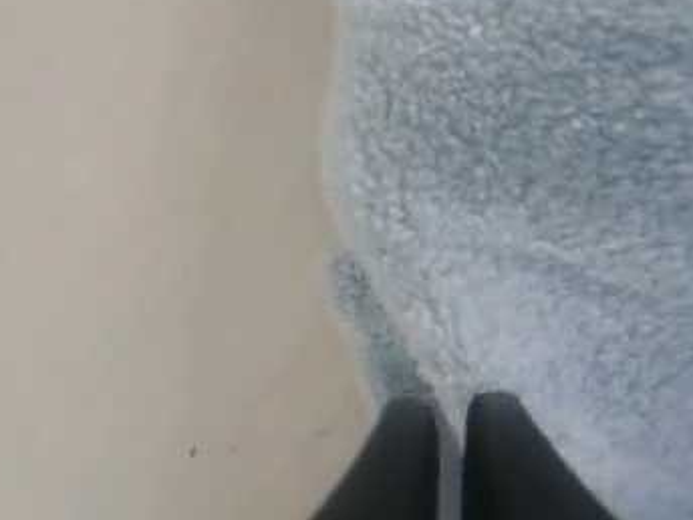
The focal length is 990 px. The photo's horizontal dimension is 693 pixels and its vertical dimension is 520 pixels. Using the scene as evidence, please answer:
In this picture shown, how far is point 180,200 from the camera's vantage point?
19.7 centimetres

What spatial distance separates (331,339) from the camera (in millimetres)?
188

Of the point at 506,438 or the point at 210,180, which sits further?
the point at 210,180

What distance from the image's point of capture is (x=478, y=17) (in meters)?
0.156

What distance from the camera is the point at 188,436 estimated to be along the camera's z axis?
0.200m

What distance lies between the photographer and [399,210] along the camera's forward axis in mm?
165

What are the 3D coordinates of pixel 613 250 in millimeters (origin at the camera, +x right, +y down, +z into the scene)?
(43, -1, 156)

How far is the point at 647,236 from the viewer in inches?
6.08

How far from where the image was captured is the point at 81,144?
203mm

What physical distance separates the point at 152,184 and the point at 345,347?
5.0 cm

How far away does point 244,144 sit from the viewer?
0.627ft

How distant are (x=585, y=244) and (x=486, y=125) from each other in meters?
0.025

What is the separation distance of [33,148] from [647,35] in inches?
4.86

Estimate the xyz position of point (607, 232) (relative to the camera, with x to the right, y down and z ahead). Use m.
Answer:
(0.042, -0.004, 0.156)

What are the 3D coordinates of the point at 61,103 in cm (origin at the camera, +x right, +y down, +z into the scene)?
(-5.6, -3.1, 20.4)

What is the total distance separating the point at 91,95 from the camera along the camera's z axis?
20.1cm

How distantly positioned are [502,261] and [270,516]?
72 mm

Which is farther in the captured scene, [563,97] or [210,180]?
[210,180]

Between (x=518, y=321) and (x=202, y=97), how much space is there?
0.251ft

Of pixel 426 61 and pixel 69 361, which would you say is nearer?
pixel 426 61

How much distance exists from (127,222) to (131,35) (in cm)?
3.6

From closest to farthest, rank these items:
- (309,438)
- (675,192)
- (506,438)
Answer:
(506,438) < (675,192) < (309,438)

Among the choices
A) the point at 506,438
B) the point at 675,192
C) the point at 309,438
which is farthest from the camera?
the point at 309,438
